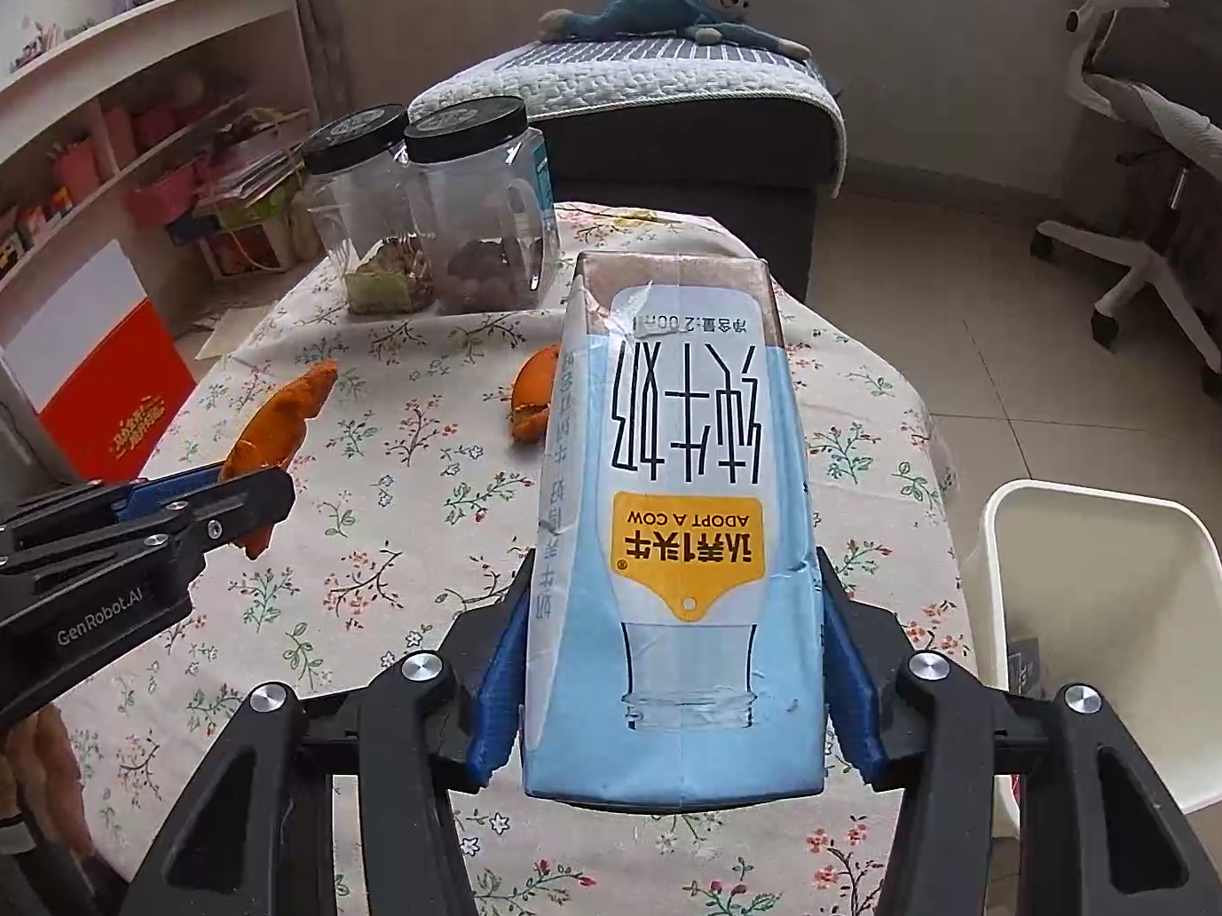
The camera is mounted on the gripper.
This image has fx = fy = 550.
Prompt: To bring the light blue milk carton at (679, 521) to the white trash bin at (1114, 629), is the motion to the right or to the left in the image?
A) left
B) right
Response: B

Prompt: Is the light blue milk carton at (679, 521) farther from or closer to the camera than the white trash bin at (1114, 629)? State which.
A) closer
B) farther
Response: A

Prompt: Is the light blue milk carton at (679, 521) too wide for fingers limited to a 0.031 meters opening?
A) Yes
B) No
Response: A

